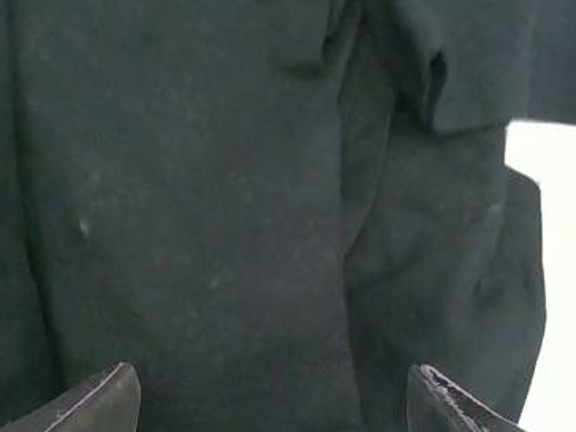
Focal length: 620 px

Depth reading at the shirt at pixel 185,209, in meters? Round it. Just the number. 0.17
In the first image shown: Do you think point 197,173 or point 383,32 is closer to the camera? point 197,173
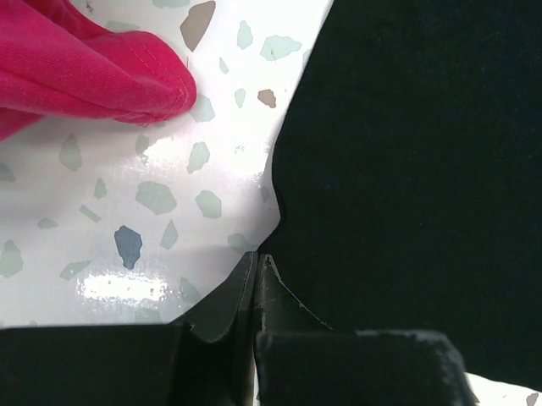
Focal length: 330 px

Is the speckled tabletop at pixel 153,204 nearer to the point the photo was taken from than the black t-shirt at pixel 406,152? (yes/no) Yes
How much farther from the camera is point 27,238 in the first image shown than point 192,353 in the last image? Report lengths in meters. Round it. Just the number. 0.12
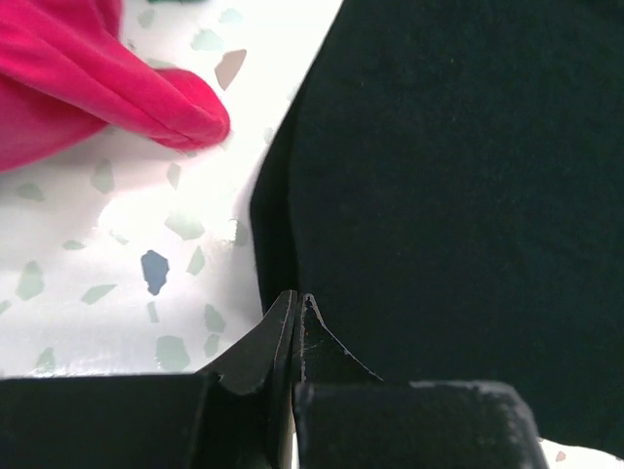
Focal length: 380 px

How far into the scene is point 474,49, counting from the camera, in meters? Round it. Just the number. 0.26
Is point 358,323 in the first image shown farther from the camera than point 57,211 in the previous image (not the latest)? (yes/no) Yes
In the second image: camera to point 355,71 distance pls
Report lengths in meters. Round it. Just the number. 0.18
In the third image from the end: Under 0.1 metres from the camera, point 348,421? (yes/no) No
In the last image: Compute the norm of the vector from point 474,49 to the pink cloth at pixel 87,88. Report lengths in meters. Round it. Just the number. 0.25
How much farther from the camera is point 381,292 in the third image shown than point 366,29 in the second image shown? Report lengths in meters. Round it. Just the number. 0.04
